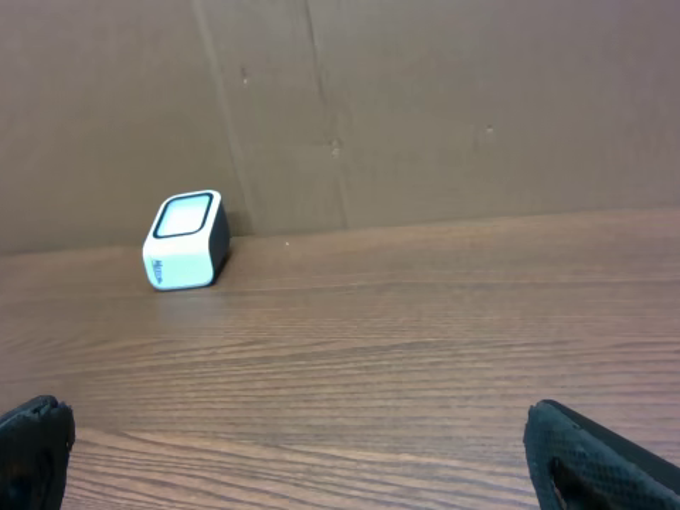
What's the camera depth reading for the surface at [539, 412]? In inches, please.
3.7 inches
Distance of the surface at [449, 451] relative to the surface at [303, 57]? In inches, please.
18.4 inches
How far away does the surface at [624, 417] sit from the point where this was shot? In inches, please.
12.0 inches
